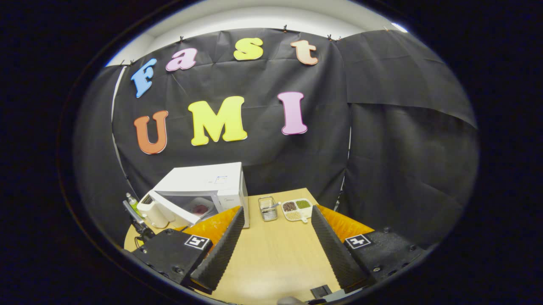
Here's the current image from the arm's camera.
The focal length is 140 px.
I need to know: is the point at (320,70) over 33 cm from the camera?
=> Yes
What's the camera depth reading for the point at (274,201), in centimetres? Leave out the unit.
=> 73.2
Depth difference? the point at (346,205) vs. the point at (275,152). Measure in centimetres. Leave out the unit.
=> 13.9
